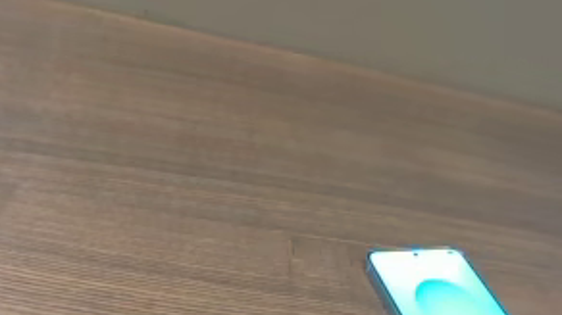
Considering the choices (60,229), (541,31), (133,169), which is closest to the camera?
(60,229)

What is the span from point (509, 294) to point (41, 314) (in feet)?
0.897

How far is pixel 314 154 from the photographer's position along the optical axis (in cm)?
46.8

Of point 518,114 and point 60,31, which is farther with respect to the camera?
point 518,114

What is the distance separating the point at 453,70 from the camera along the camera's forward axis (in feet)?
2.106

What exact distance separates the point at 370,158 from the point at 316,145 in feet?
0.142

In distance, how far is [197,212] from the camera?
37.5cm

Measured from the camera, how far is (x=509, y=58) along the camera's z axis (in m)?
0.638

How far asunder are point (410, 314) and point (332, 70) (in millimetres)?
315

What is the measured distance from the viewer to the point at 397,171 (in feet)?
1.569

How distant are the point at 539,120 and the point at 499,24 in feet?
0.353

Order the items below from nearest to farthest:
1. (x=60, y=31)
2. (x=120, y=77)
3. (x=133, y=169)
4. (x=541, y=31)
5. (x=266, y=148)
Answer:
(x=133, y=169)
(x=266, y=148)
(x=120, y=77)
(x=60, y=31)
(x=541, y=31)

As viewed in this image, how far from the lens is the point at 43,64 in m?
0.474

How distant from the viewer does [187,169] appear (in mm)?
409

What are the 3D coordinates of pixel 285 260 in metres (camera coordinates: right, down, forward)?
(0.002, 0.059, 0.362)

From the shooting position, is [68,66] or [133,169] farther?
[68,66]

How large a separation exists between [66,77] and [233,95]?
0.132m

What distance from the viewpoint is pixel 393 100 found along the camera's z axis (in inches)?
22.98

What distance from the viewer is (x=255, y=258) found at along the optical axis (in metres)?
0.355

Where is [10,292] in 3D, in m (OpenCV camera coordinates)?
(-0.128, 0.064, 0.289)

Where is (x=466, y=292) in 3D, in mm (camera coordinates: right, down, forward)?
(108, 79, 367)

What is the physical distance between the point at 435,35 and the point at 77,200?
0.404 meters

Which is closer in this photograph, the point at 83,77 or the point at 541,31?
the point at 83,77
